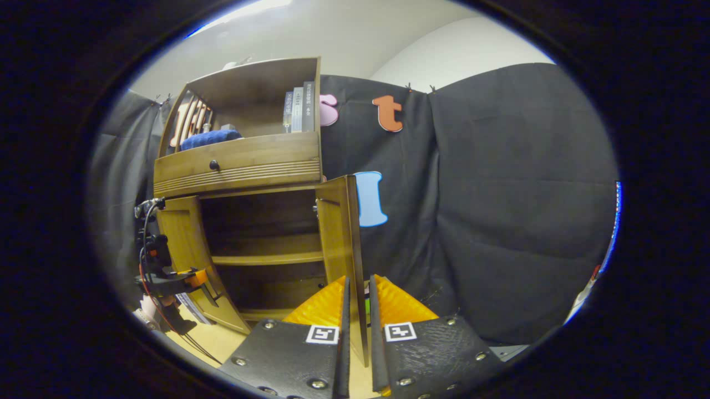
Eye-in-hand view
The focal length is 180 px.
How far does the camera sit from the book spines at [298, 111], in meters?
Depth: 0.497 m.
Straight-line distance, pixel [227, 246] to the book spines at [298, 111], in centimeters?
63.3 cm or so.
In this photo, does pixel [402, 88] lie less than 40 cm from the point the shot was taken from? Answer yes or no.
no
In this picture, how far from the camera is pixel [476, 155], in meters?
0.736 m from the camera.
